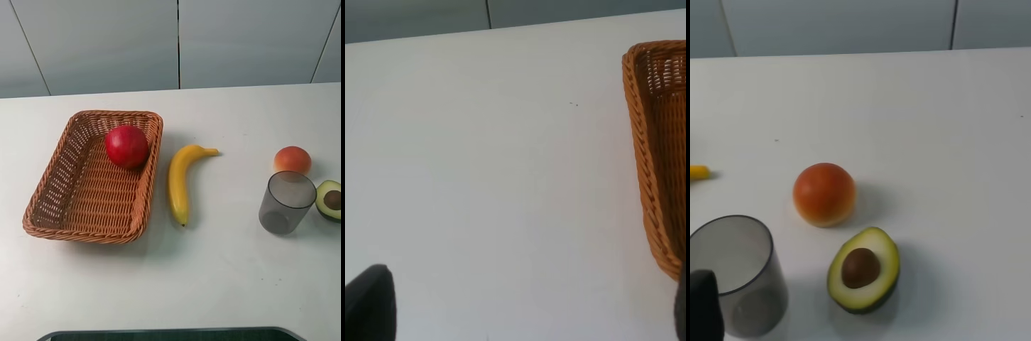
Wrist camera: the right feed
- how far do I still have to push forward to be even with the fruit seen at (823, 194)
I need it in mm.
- 279 mm
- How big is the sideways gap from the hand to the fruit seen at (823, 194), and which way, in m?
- left by 0.041 m
